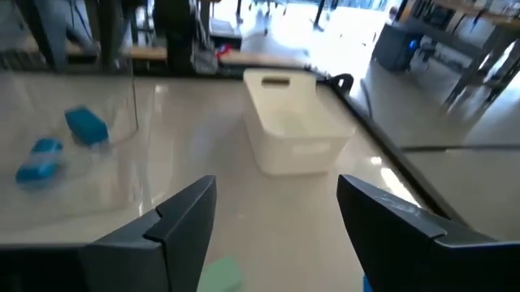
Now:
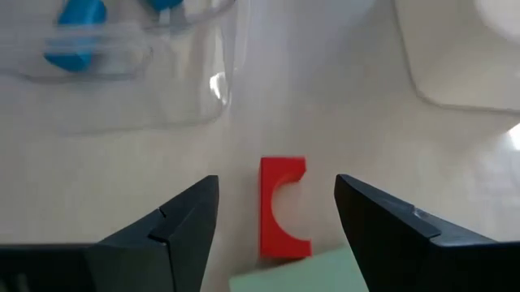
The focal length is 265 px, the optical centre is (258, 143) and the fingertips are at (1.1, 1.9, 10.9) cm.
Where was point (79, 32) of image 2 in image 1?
[46, 154]
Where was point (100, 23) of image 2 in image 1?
[59, 150]
